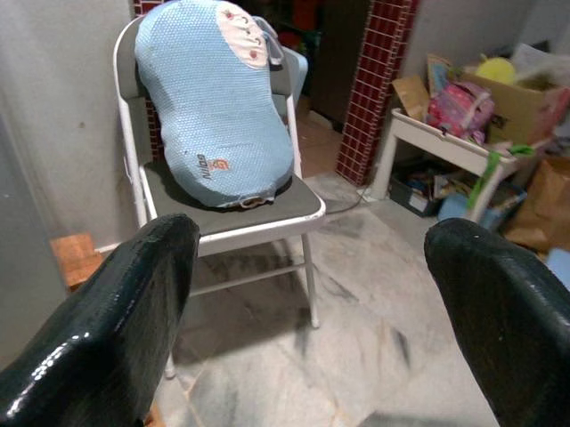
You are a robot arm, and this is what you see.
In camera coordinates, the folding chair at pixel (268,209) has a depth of 803 millimeters.
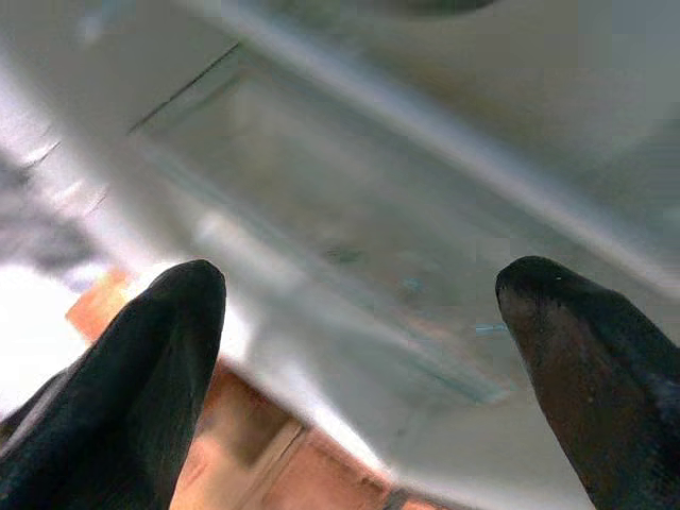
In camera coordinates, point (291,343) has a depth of 514 millimeters.
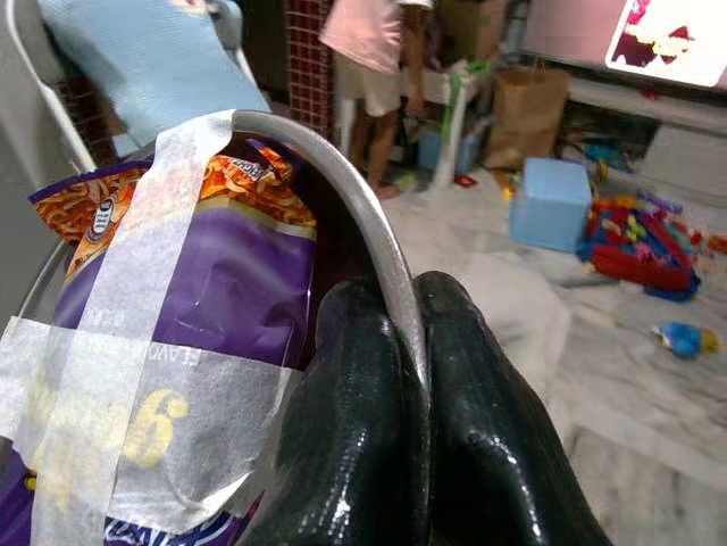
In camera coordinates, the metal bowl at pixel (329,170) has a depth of 106 millimeters.
